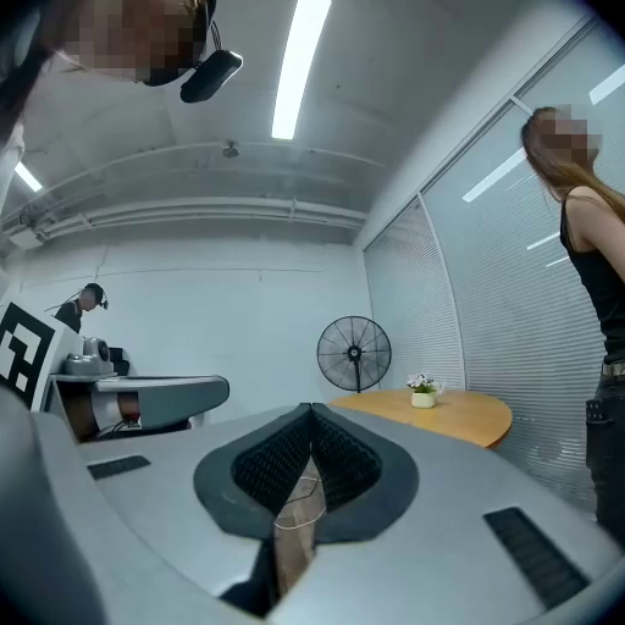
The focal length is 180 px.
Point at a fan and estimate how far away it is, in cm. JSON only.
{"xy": [354, 350], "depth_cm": 191.3}
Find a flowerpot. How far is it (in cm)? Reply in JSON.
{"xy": [420, 401], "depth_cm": 81.9}
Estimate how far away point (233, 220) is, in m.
2.362
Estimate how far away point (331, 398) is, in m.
2.061
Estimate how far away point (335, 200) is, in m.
2.572
